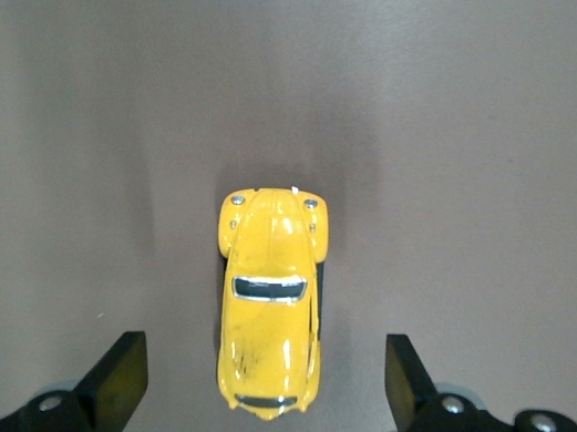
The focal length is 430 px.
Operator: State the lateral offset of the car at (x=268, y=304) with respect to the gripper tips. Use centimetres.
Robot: Left: 0.1 centimetres.
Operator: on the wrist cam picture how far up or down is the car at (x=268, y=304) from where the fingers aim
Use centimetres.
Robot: Up: 1.4 centimetres.
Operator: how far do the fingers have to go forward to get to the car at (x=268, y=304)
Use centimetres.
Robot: 0.6 centimetres.
